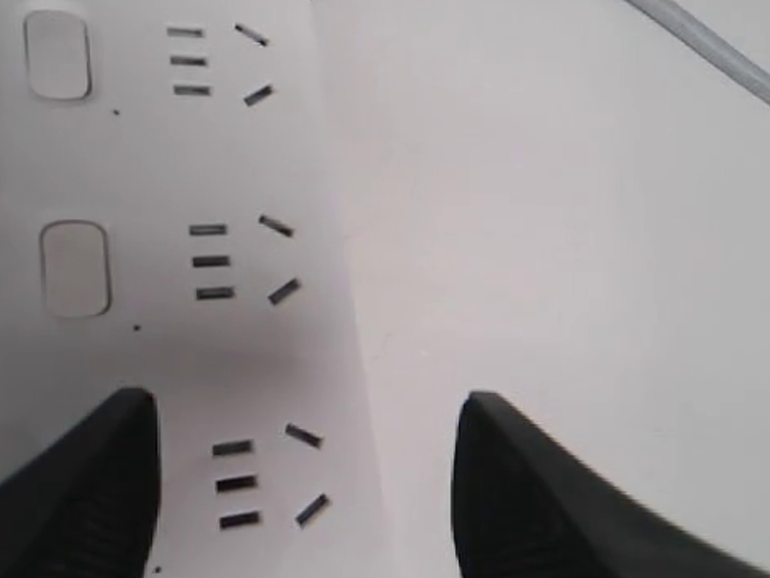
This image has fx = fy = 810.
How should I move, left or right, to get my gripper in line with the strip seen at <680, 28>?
Right.
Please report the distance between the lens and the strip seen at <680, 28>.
26.1 centimeters.
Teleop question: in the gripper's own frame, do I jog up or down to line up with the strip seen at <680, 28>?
Up.
